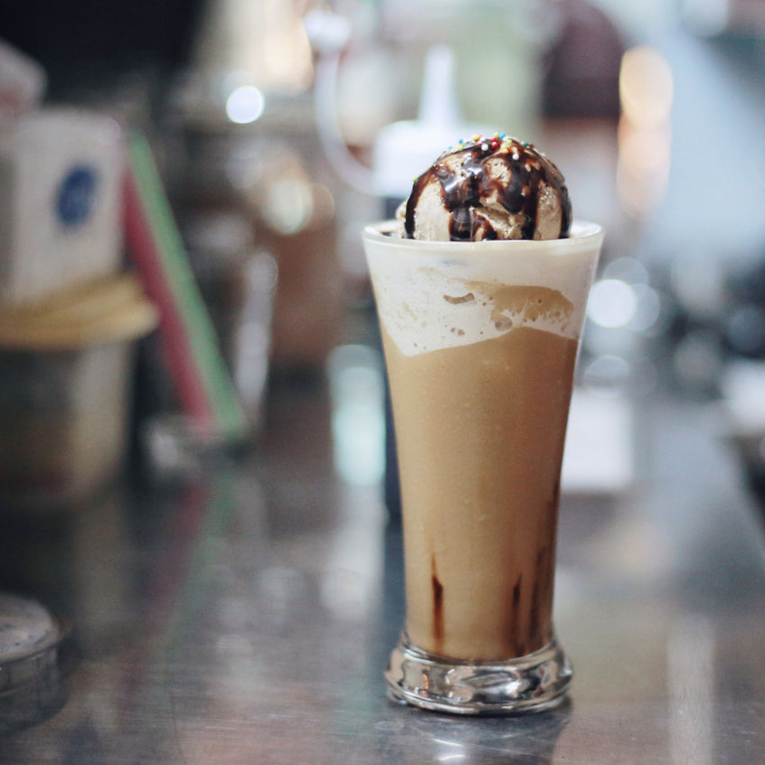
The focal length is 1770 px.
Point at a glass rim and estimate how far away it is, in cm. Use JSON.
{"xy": [571, 242], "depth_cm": 61.3}
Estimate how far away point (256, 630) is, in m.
0.707
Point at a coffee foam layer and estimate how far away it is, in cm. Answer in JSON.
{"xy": [478, 289], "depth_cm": 61.0}
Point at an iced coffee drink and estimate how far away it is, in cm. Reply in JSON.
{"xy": [480, 419], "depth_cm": 62.2}
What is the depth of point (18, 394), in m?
0.843
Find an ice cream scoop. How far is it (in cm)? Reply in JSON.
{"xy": [487, 195], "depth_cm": 61.5}
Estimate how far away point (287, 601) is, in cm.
74.0
